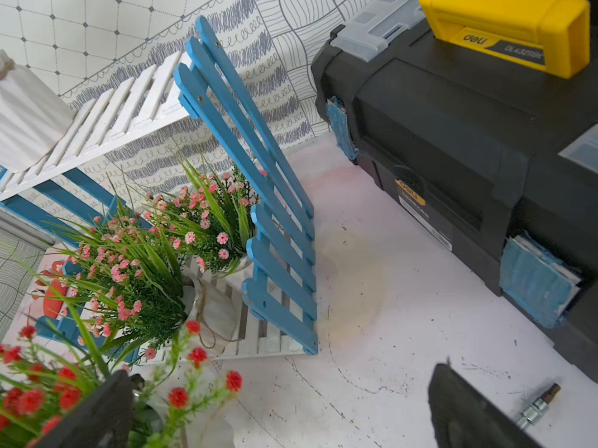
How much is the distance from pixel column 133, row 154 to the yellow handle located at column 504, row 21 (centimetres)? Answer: It's about 61.6cm.
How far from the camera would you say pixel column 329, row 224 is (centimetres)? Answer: It's about 46.5cm away.
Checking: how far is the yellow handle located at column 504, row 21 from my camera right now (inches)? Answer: I'd say 8.8in.
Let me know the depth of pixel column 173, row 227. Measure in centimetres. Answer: The camera is 32.4cm from pixel column 173, row 227.
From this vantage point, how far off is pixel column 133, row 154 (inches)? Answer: Its depth is about 23.6in.
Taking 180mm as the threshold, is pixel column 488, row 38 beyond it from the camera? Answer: yep
